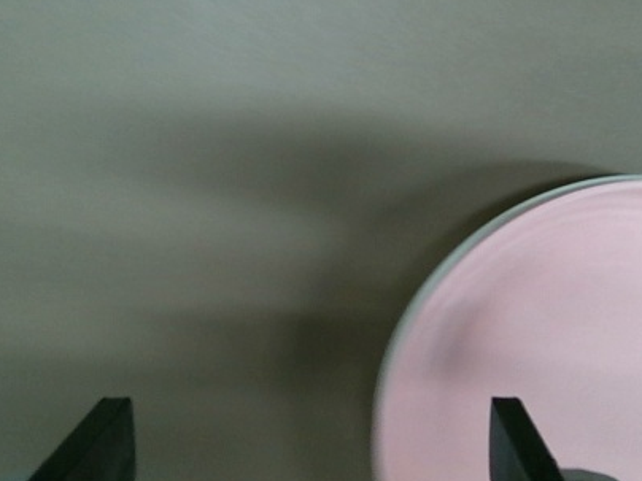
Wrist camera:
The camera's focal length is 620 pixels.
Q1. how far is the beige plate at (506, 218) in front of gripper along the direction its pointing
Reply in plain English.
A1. Along the tool axis, the beige plate at (506, 218) sits beyond the tool tip by 83 mm.

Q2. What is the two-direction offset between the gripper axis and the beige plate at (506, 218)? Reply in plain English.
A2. Aligning the claw with the beige plate at (506, 218) in the gripper frame takes 71 mm to the right and 40 mm up.

